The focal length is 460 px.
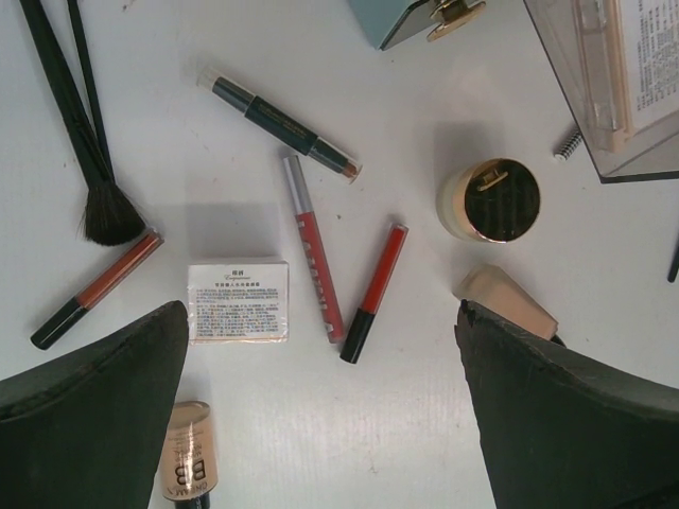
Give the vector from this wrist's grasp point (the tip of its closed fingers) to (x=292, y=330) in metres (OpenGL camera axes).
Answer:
(-0.028, -0.036, -0.175)

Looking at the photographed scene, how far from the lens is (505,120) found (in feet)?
1.129

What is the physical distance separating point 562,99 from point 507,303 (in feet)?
0.543

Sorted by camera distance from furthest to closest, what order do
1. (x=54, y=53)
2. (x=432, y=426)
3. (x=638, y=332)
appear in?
(x=638, y=332)
(x=432, y=426)
(x=54, y=53)

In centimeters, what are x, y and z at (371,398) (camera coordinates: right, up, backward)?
(2.4, -10.7, -33.8)

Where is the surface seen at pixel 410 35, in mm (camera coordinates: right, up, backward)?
(49, 153, -319)

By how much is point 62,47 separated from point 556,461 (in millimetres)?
342

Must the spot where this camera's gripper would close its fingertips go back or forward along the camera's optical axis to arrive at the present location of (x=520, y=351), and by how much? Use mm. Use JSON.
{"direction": "back", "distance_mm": 48}

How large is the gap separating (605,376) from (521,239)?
0.283m

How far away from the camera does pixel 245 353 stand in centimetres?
31.9

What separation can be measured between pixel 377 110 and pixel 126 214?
0.184 metres

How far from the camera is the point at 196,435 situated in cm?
28.5

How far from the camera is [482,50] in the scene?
337mm

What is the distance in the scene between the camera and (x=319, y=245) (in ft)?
1.034

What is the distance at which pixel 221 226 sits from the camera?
0.311m

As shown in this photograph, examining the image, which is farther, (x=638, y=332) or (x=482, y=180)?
(x=638, y=332)

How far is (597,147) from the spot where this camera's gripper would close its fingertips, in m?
0.132

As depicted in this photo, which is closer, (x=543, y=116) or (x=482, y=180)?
(x=482, y=180)

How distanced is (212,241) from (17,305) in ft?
0.435

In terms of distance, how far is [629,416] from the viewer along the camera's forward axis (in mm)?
65

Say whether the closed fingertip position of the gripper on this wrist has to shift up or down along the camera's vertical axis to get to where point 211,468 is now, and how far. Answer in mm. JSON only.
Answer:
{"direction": "down", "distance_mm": 122}

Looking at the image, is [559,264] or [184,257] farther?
[559,264]

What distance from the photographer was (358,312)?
0.324m

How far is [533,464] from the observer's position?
0.096m

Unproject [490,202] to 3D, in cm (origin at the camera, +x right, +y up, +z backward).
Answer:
(9.8, 3.4, -29.9)

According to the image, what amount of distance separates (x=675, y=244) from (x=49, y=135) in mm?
476

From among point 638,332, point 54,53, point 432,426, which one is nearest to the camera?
point 54,53
